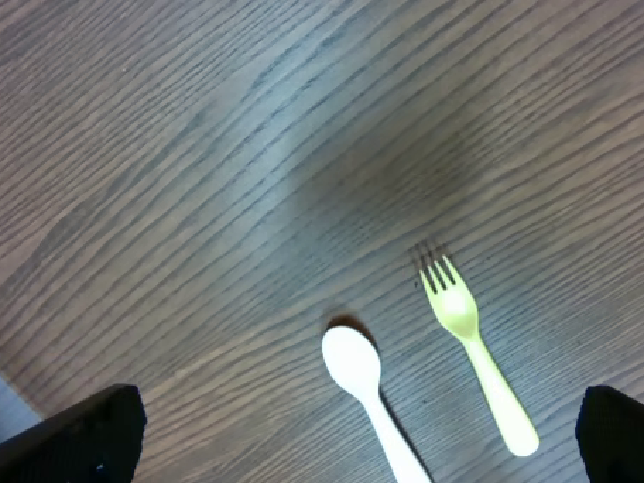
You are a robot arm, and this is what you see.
Estimate the camera's range to the spot at pixel (197, 414). (in mm)
317

I'd like the distance from the camera to the spot at pixel (582, 171). (in mm)
255

what is distance of the spot at pixel (643, 446) to the camera
(in mm)
69

Is the spot at pixel (427, 34) more in the foreground than the spot at pixel (514, 294)?
Yep

How far away from the viewer does the spot at pixel (554, 328) sit (mm)?
282

